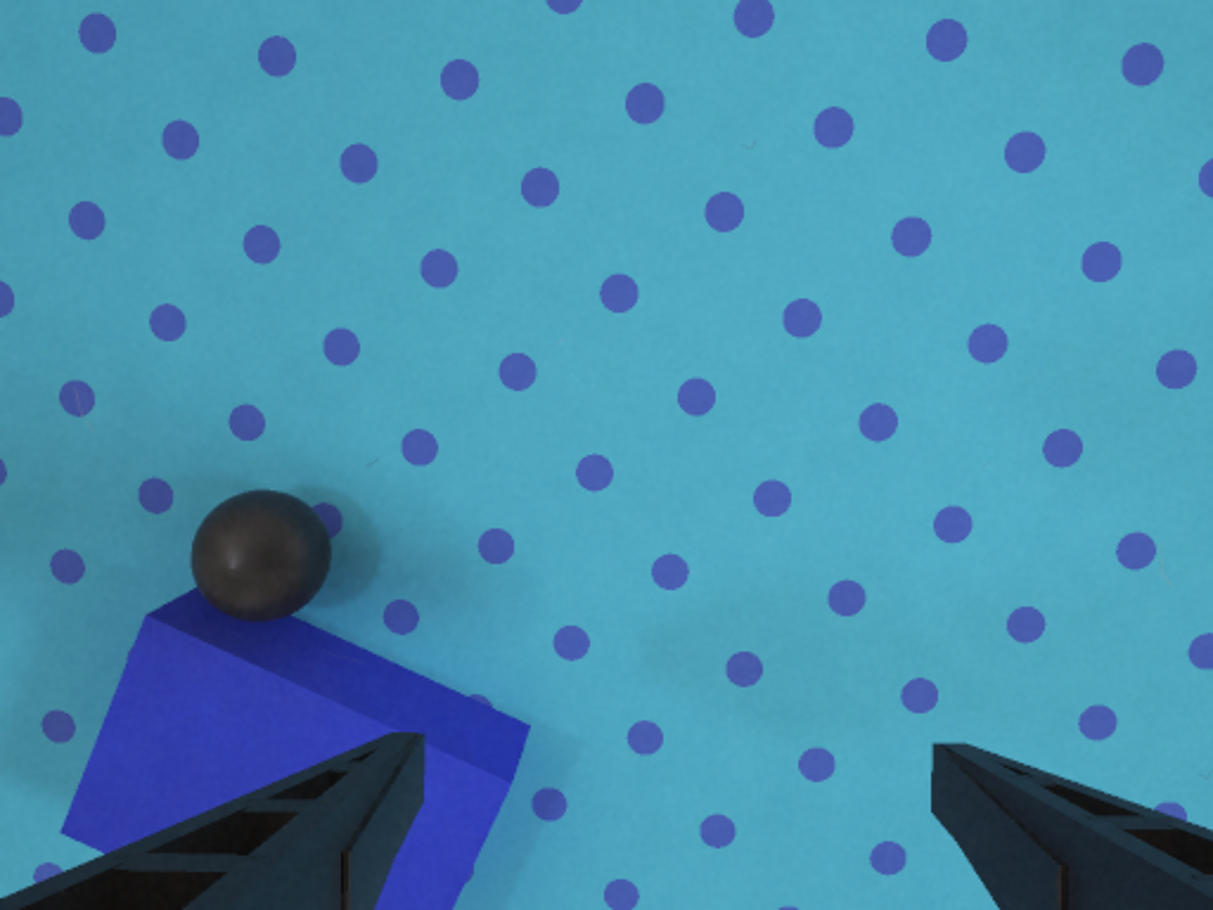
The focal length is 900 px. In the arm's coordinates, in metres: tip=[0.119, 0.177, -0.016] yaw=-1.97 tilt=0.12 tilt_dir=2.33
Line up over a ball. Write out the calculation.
Ball: pixel (261, 555)
Where the gripper would land: (670, 617)
Gap right in the picture ~ -0.081 m
Gap up in the picture ~ 0.019 m
Picture right, in the arm's axes = (cos(yaw), sin(yaw)) = (cos(-1.97), sin(-1.97)) = (-0.389, -0.921)
Picture up, in the arm's axes = (-sin(yaw), cos(yaw)) = (0.921, -0.389)
Move = gap right * picture right + gap up * picture up = -0.081 * (-0.389, -0.921) + 0.019 * (0.921, -0.389) = (0.049, 0.067) m
Target = tip + move = (0.119, 0.177) + (0.049, 0.067) = (0.168, 0.244) m
Distance to move = sqrt(0.049**2 + 0.067**2) = 0.083 m
Lined up before the move (within 0.02 m)? 0.083 >= 0.02, so no
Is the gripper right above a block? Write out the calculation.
Block: pixel (276, 719)
Where the gripper would land: (670, 617)
Gap right in the picture ~ -0.078 m
Gap up in the picture ~ -0.015 m
Picture right, in the arm's axes = (cos(yaw), sin(yaw)) = (cos(-1.97), sin(-1.97)) = (-0.389, -0.921)
Picture up, in the arm's axes = (-sin(yaw), cos(yaw)) = (0.921, -0.389)
Move = gap right * picture right + gap up * picture up = -0.078 * (-0.389, -0.921) + (-0.015) * (0.921, -0.389) = (0.017, 0.078) m
Target = tip + move = (0.119, 0.177) + (0.017, 0.078) = (0.136, 0.255) m
Distance to move = sqrt(0.017**2 + 0.078**2) = 0.080 m
Lined up (within 0.02 m)? 0.080 >= 0.02, so no
